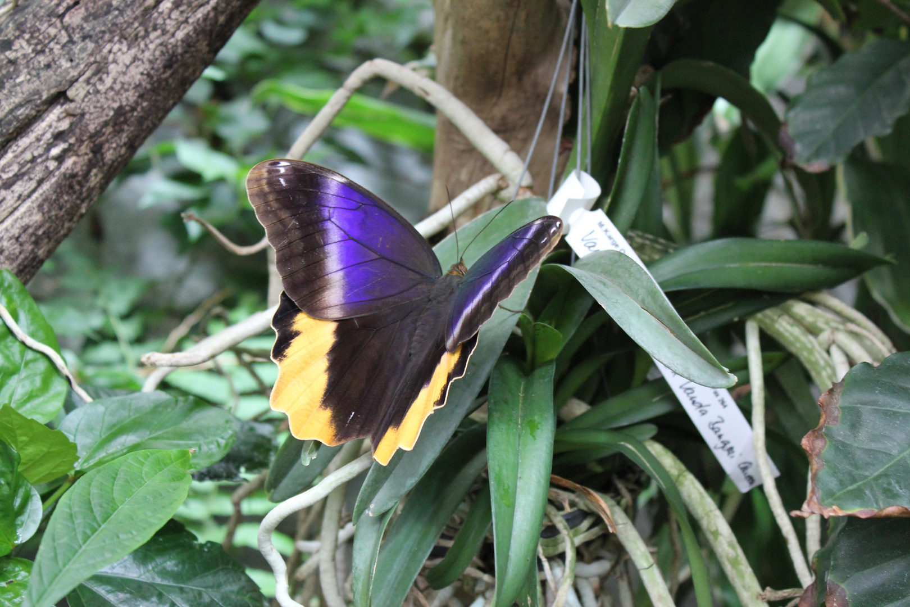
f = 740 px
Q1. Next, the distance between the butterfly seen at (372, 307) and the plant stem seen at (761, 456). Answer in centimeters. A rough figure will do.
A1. Somewhere around 16 cm.

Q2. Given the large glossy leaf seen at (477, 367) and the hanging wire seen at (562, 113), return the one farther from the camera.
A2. That's the hanging wire.

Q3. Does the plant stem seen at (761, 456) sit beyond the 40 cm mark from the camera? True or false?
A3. false

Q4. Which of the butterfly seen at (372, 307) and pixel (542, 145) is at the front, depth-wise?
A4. Pretty sure it's the butterfly seen at (372, 307).

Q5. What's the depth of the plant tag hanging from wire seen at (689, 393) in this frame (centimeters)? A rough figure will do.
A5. Its depth is about 28 cm.

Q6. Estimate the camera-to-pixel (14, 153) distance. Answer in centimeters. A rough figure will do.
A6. That's 29 cm.

